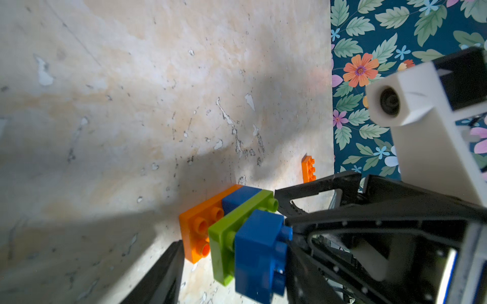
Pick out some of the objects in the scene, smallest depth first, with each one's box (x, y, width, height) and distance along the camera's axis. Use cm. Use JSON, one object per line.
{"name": "orange toy brick", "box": [179, 185, 64, 79], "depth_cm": 10.9}
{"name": "orange toy brick", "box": [302, 156, 14, 27], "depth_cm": 31.3}

